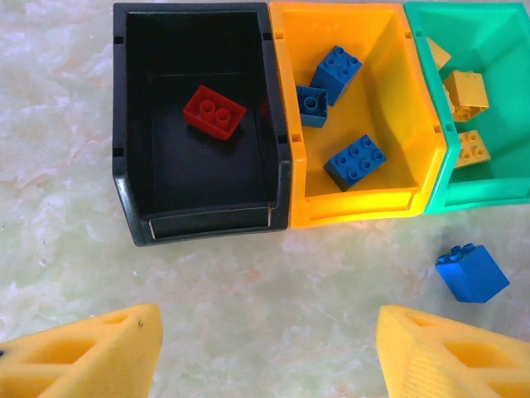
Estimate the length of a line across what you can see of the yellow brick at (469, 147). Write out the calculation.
Real size ≈ 3.2 cm
Edges: (466, 132), (473, 163)
Size in the image = √((473 − 466)² + (163 − 132)²) = 32 px
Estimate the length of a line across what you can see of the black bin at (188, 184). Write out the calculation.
Real size ≈ 11.9 cm
Edges: (113, 124), (285, 124)
Size in the image = 285 − 113 = 172 px
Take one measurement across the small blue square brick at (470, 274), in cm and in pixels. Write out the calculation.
Real size ≈ 4.3 cm
Edges: (450, 288), (492, 259)
Size in the image = √((492 − 450)² + (288 − 259)²) = 51 px
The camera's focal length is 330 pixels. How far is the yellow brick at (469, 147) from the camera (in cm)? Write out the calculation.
Distance = focal length × real size ÷ size in the image = 330 × 3.2 ÷ 32 = 33.0 cm
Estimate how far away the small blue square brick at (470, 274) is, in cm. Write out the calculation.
Distance = focal length × real size ÷ size in the image = 330 × 4.3 ÷ 51 = 27.8 cm
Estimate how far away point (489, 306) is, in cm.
29.9
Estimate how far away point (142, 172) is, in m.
0.25
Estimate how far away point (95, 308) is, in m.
0.26
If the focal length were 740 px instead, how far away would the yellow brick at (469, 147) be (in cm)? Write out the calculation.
Distance = focal length × real size ÷ size in the image = 740 × 3.2 ÷ 32 = 74.0 cm
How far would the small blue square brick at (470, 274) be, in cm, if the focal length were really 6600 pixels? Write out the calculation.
Distance = focal length × real size ÷ size in the image = 6600 × 4.3 ÷ 51 = 556.5 cm
